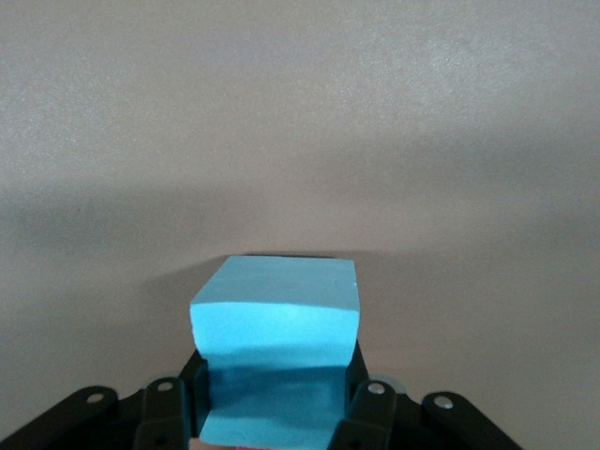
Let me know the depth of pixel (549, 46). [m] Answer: 0.182
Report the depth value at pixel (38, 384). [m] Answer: 0.195
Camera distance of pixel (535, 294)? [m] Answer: 0.214
